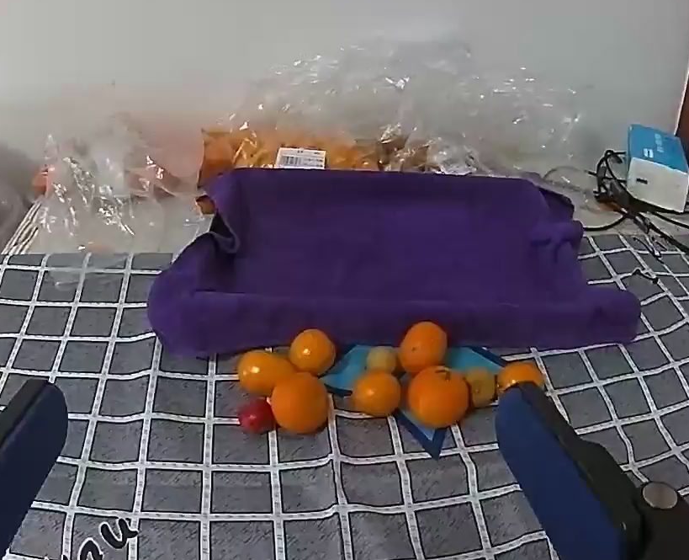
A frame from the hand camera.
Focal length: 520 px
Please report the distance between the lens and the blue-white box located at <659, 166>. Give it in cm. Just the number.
55.9

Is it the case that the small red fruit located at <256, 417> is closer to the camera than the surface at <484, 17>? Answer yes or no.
yes

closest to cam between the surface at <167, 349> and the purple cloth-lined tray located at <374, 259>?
surface at <167, 349>

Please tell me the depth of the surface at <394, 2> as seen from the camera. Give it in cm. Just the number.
57.0

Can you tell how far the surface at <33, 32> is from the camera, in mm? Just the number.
528

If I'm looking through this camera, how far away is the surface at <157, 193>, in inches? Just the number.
19.3

